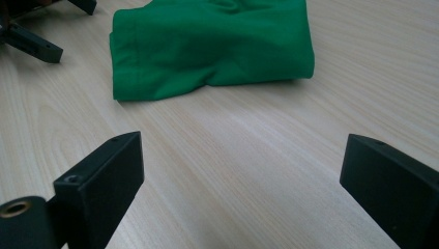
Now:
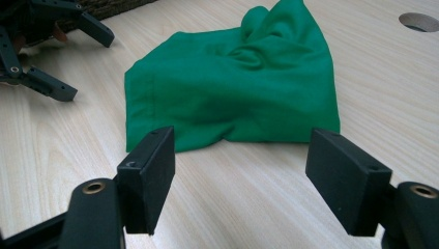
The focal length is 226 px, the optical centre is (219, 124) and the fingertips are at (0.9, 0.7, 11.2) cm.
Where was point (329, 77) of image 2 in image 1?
[302, 13]
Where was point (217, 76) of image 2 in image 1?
[196, 17]
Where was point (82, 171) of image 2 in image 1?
[72, 121]
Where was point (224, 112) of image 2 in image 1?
[204, 55]
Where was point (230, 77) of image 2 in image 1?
[208, 18]
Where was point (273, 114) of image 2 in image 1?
[251, 51]
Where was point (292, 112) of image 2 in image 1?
[268, 46]
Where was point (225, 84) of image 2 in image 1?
[203, 24]
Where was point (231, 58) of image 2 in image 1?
[209, 3]
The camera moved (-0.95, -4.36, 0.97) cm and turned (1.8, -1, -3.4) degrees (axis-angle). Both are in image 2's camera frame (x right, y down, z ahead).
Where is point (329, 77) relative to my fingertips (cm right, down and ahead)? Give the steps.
In image 1: (302, 13)
Lens distortion: small
Corrected for the turn = (302, 13) rotated by (-1.8, 1, 3.4) degrees = (311, 26)
Disparity in y = 26 - 77 = -51 px
Pixels from centre = 26 - 124 = -98 px
Depth = (focal length * move down - pixels from centre * move ahead) / disparity = (226 * (-4.36) - (-98) * 0.97) / (-51) = (-985.36 - (-95.06)) / (-51) = -890.3 / (-51) = 17.5 cm
Right of the camera = (x - centre x) * depth / focal length = (329 - 219) * 17.5 / 226 = 8.5 cm
Down from the camera = (y - centre y) * depth / focal length = (77 - 124) * 17.5 / 226 = -3.6 cm
From the fingertips = (right, down, depth) - fingertips = (8.5, -3.6, 17.5) - (0.9, 0.7, 11.2) = (7.6, -4.3, 6.3) cm
Would the fingertips close on that exact spot? no
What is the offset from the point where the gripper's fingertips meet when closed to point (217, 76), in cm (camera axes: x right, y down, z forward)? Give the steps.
In image 1: (196, 17)
Lens distortion: small
Corrected for the turn = (196, 17) rotated by (-1.8, 1, 3.4) degrees = (206, 25)
Disparity in y = 25 - 76 = -51 px
Pixels from centre = 25 - 124 = -99 px
Depth = (focal length * move down - pixels from centre * move ahead) / disparity = (226 * (-4.36) - (-99) * 0.97) / (-51) = (-985.36 - (-96.03)) / (-51) = -889.33 / (-51) = 17.4 cm
Right of the camera = (x - centre x) * depth / focal length = (217 - 219) * 17.4 / 226 = -0.2 cm
Down from the camera = (y - centre y) * depth / focal length = (76 - 124) * 17.4 / 226 = -3.7 cm
From the fingertips = (right, down, depth) - fingertips = (-0.2, -3.7, 17.4) - (0.9, 0.7, 11.2) = (-1.1, -4.4, 6.2) cm
Would the fingertips close on that exact spot? no
